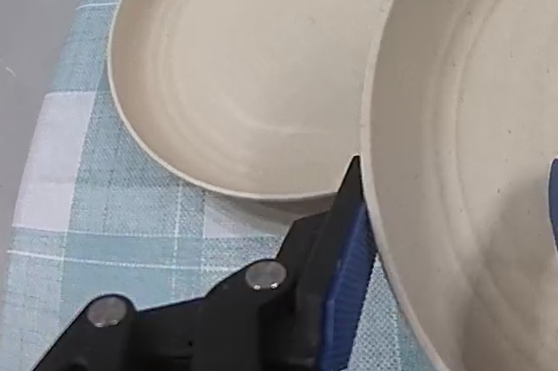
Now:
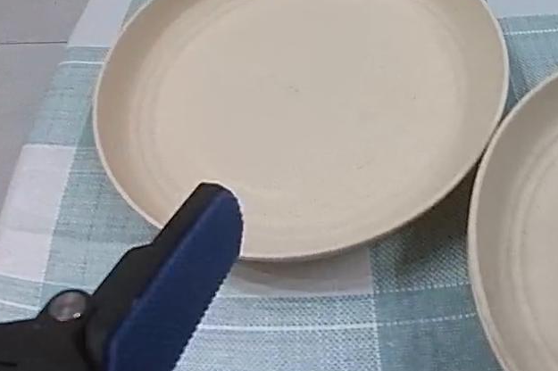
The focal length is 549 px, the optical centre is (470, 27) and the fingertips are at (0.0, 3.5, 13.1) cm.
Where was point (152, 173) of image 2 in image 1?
[169, 113]
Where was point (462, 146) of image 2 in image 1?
[489, 71]
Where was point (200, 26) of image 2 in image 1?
out of view
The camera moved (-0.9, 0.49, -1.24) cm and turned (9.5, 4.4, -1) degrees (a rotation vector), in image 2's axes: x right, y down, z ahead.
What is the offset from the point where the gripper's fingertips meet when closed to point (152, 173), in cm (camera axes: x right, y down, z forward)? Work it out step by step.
Same point in image 1: (169, 113)
Lens distortion: too large to triangulate
Depth ≈ 20.8 cm
Right of the camera ≈ -14.2 cm
Down from the camera ≈ 6.5 cm
Offset = (right, down, depth) - fingertips = (-14.2, 6.5, 20.8) - (0.0, 3.5, 13.1) = (-14.2, 3.0, 7.7) cm
Between the fingers? no
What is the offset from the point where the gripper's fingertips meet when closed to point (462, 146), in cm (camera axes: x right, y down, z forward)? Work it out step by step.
Same point in image 1: (489, 71)
Lens distortion: small
Without the rotation = (489, 71) rotated by (-9.5, -4.4, 1) degrees = (445, 165)
Shift in y = 165 - 146 = 19 px
Pixels from centre = 165 - 27 = 138 px
Depth = (focal length × move down - pixels from centre × move ahead) / shift = (549 × 0.49 - 138 × (-1.24)) / 19 = (269.01 - (-171.12)) / 19 = 440.13 / 19 = 23.2 cm
Right of the camera = (x - centre x) × depth / focal length = (462 - 470) × 23.2 / 549 = -0.3 cm
Down from the camera = (y - centre y) × depth / focal length = (146 - 27) × 23.2 / 549 = 5.0 cm
Offset = (right, down, depth) - fingertips = (-0.3, 5.0, 23.2) - (0.0, 3.5, 13.1) = (-0.3, 1.5, 10.1) cm
Between the fingers? no
